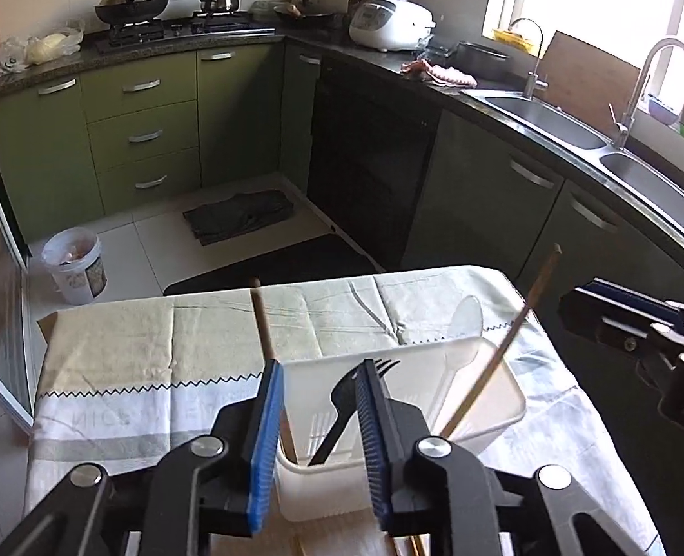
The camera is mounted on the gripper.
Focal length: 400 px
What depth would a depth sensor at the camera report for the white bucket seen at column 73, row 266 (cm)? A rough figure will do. Approx. 114 cm.
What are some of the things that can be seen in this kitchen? There is a table with a cloth, a white container holding utensils, green cabinets, a sink, a stove, a rice cooker and a bucket.
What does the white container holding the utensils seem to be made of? White plastic
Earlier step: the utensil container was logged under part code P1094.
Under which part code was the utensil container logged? The utensil container was logged under part code P1094.
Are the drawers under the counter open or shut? The drawers are shut.
